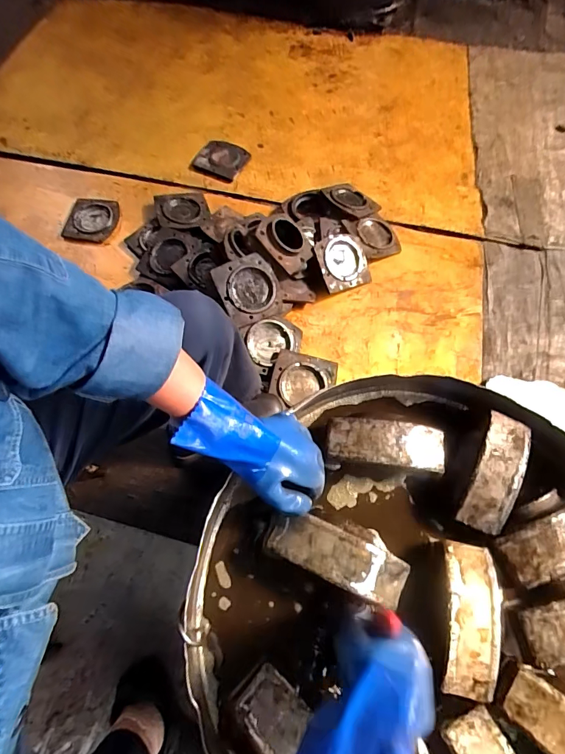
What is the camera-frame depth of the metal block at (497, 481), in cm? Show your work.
Edges: (515, 420), (476, 530)
Actual size across the view: about 15.9 cm
Size in pixels = sqrt((515 - 476)^2 + (530 - 420)^2) = 117 px
Focal length: about 410 px
Distance from the camera = focal length * actual size / size in pixels = 410 * 15.9 / 117 = 55.7 cm
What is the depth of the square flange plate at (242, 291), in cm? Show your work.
Edges: (236, 259), (260, 320)
Actual size across the view: about 17.3 cm
Size in pixels = sqrt((260 - 236)^2 + (320 - 259)^2) = 66 px
Distance from the camera = focal length * actual size / size in pixels = 410 * 17.3 / 66 = 107.5 cm
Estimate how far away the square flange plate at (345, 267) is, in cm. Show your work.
Edges: (332, 234), (349, 290)
Actual size across the view: about 17.9 cm
Size in pixels = sqrt((349 - 332)^2 + (290 - 234)^2) = 59 px
Distance from the camera = focal length * actual size / size in pixels = 410 * 17.9 / 59 = 124.4 cm
